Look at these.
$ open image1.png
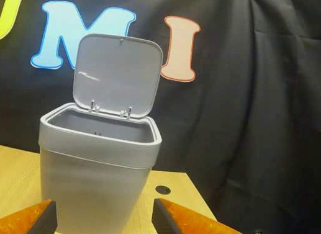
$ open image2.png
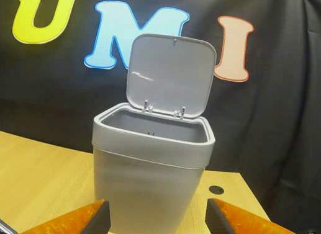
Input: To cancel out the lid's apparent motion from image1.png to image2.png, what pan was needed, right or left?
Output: right
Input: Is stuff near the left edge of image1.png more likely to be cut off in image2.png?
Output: no
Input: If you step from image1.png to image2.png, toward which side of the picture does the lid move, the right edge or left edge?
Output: right edge
